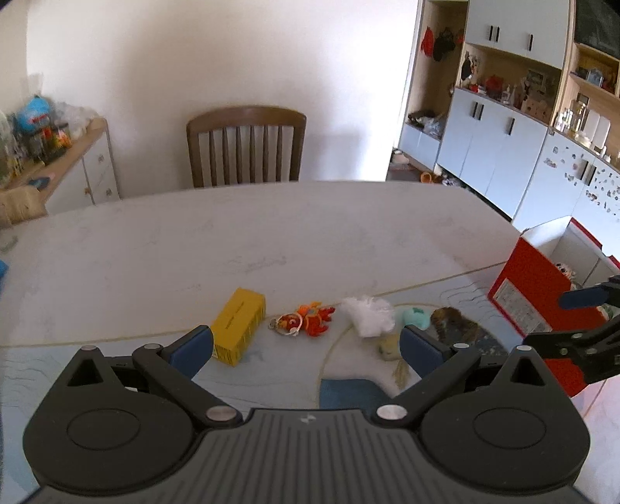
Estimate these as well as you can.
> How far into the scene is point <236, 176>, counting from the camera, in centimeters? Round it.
110
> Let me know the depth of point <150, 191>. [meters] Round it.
1.06
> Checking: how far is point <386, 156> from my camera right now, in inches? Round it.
53
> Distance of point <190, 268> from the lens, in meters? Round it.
0.35
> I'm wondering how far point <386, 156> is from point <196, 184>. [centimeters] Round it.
90
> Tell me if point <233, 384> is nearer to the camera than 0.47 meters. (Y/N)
Y
